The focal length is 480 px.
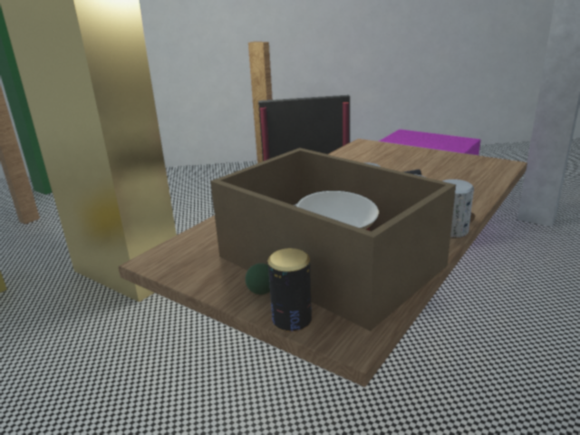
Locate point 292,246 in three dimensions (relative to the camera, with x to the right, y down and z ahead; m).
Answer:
(0.004, 0.049, 0.837)

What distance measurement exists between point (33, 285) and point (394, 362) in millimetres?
1820

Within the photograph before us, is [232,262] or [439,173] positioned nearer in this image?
[232,262]

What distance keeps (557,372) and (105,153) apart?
192.0 cm

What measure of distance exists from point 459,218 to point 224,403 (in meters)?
1.106

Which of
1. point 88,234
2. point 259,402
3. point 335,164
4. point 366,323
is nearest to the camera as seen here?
point 366,323

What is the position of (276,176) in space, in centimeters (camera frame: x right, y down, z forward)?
(-2.9, -9.0, 106.0)

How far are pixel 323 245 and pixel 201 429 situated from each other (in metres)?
1.105

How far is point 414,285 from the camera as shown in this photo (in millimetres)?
854

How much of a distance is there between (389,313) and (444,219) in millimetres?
203

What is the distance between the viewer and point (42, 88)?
2.061 m

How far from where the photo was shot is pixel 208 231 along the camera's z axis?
112.5 cm

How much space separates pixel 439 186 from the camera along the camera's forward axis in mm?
881

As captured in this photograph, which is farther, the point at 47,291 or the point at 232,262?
the point at 47,291

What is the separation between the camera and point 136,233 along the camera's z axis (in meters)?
2.170

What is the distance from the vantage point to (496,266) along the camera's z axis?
2.417 m

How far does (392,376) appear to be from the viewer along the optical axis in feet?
5.823

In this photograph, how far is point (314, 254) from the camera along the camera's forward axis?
31.71 inches

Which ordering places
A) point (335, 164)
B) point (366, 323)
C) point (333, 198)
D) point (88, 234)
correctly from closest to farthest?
point (366, 323)
point (333, 198)
point (335, 164)
point (88, 234)

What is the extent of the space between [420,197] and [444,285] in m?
1.498

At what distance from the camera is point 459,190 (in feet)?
3.267

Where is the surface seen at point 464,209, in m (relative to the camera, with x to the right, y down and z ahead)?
(0.365, -0.016, 1.011)
